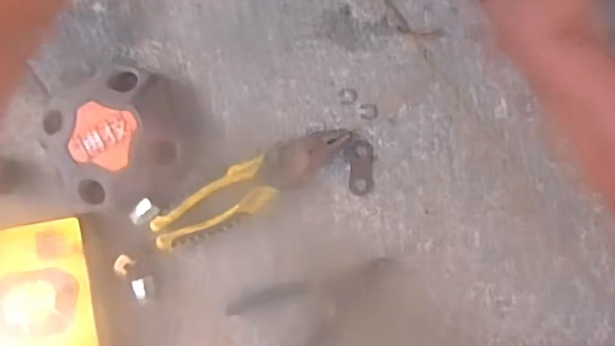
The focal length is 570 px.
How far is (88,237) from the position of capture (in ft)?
1.603

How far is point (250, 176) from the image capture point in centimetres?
50.2

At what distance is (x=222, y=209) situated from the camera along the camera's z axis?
0.508 m

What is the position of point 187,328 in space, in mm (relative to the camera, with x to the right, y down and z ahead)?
(-104, 136, 513)

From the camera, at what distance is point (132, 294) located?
501mm

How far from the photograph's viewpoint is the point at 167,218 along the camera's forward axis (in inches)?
19.92

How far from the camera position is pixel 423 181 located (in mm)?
496

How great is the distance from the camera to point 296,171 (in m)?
0.499

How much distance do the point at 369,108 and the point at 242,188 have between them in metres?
0.132

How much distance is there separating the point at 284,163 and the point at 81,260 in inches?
7.20

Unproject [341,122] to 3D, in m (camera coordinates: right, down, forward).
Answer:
(0.031, -0.045, 0.503)

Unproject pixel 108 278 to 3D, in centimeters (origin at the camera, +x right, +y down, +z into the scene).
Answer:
(-16.4, 8.8, 49.4)

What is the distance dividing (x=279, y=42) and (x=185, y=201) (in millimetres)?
162

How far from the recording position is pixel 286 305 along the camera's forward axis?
1.665 ft

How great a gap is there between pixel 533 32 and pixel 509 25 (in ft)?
0.036

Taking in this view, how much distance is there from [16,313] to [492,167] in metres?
0.422

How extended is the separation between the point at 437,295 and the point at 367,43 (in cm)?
23.0

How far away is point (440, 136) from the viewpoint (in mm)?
494
